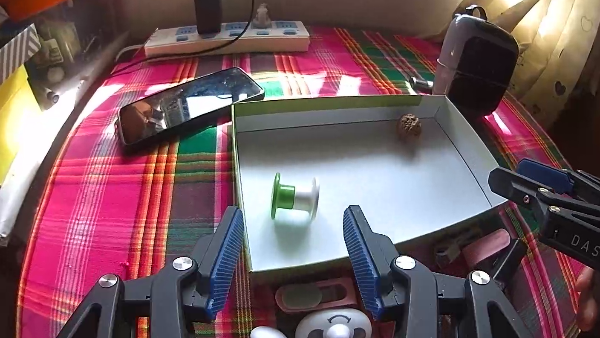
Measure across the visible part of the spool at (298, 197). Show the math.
Actual size: about 3.1 cm
Opposite edges: (272, 195), (318, 199)
Size in pixels = sqrt((318 - 272)^2 + (199 - 195)^2) = 46 px
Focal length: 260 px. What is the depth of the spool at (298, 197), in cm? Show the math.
Depth = focal length * actual size / size in pixels = 260 * 3.1 / 46 = 17.5 cm
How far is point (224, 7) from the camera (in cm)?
46.3
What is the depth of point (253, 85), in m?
0.288
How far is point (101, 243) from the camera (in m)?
0.154
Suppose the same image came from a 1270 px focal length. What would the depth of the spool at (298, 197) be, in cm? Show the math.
Depth = focal length * actual size / size in pixels = 1270 * 3.1 / 46 = 85.6 cm
